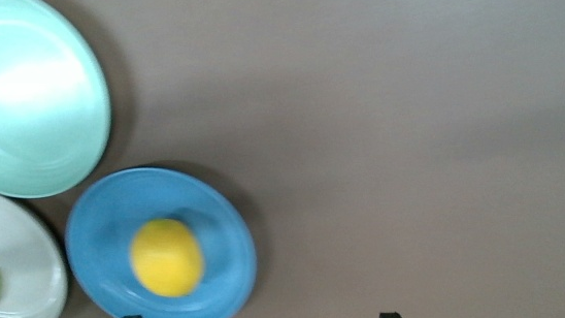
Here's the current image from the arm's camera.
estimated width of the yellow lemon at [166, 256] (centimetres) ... 6.6
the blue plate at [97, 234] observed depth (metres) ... 0.427
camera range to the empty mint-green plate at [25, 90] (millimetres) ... 384
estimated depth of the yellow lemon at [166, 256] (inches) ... 14.7
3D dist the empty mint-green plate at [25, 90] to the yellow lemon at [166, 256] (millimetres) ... 213
